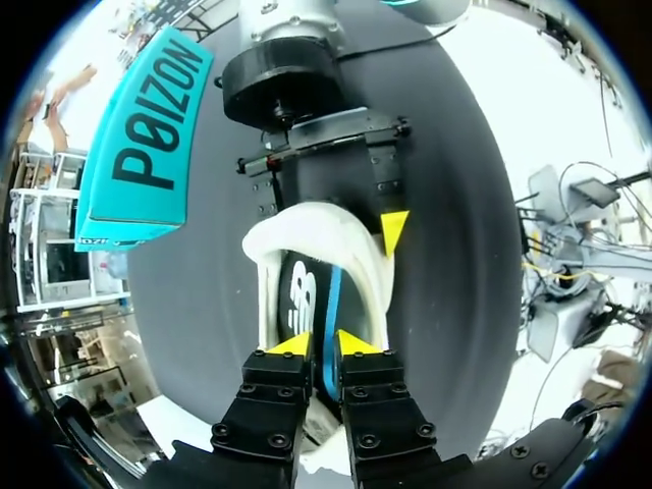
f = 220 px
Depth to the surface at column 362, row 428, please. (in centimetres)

The surface at column 362, row 428 sits about 5.0 cm away.

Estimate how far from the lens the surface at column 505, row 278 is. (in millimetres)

Roughly 150 mm.

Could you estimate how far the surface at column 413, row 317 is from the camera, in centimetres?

That's 17.8 cm.

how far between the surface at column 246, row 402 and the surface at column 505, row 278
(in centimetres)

Somewhere around 22.1 cm.

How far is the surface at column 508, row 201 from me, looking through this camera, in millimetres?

I'd say 148 mm.

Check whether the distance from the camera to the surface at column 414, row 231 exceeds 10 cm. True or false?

true

